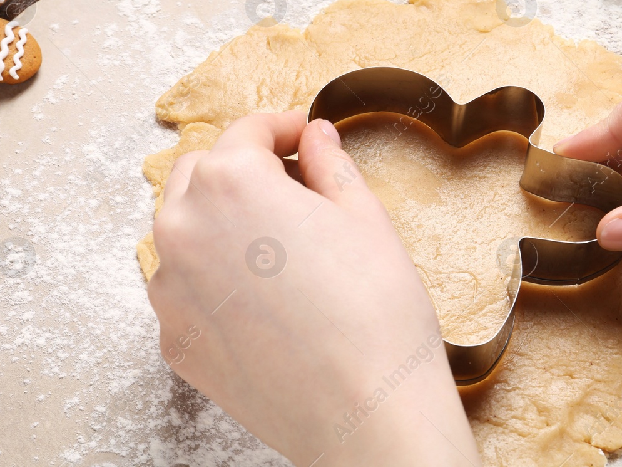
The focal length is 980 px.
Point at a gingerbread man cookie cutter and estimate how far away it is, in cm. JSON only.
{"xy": [534, 181], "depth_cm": 30.6}
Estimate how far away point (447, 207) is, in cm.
31.0
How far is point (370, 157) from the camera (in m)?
0.319
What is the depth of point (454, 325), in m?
0.289
